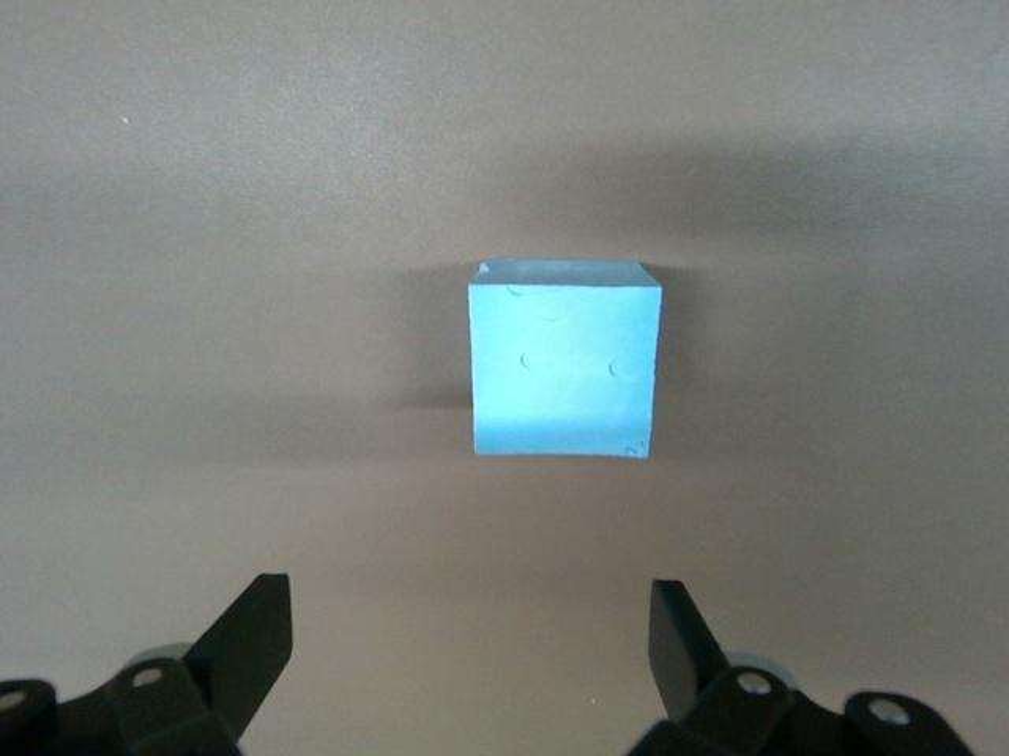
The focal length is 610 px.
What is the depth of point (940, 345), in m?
0.245
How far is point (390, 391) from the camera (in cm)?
26.4
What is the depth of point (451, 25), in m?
0.215
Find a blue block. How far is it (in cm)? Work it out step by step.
Location: (562, 329)
Endpoints: (472, 355), (655, 359)
Span in the image = √((655 - 472)² + (359 - 355)²) = 183 px
True span ≈ 5.8 cm
Distance from the camera = focal length × true span / span in the image = 610 × 5.8 / 183 = 19.3 cm
